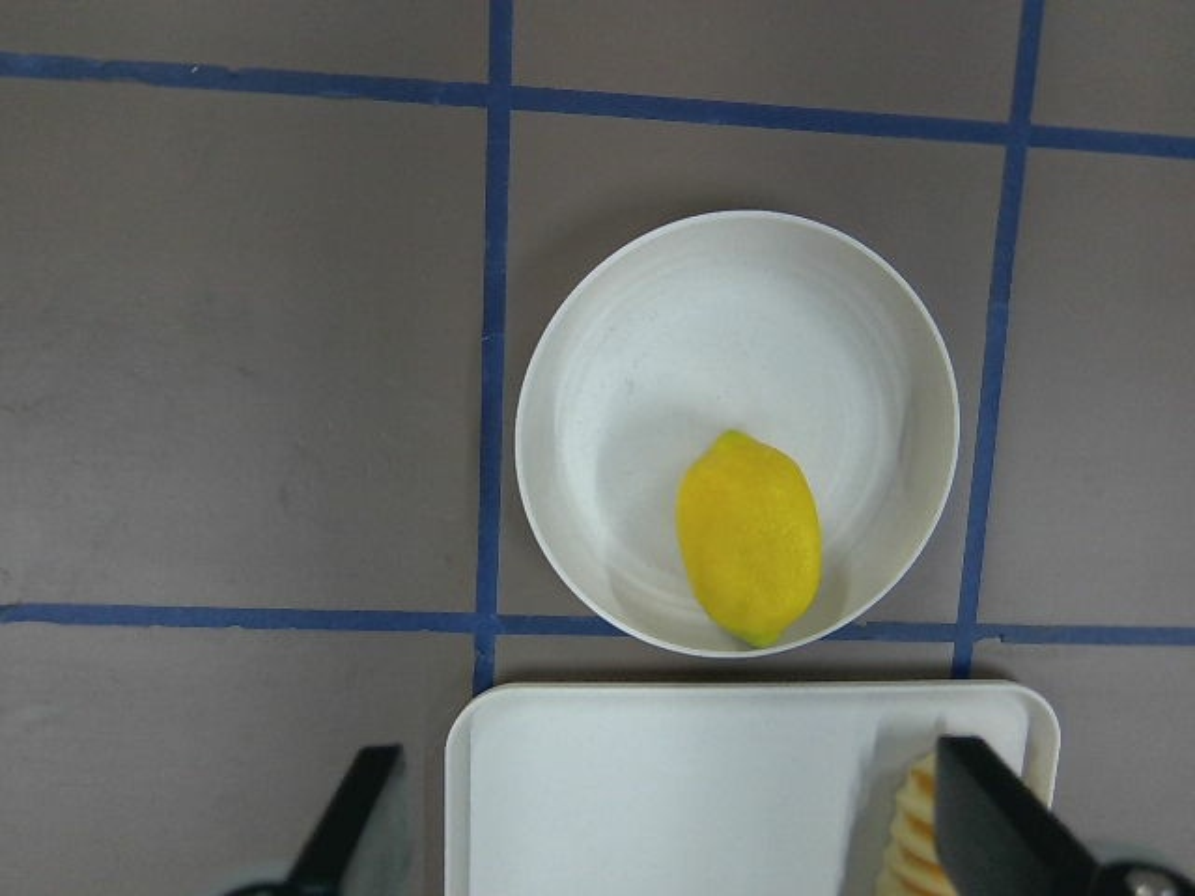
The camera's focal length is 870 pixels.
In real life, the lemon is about nine centimetres long.
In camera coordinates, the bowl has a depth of forty centimetres.
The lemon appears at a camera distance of thirty-five centimetres.
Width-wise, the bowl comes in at twenty centimetres.
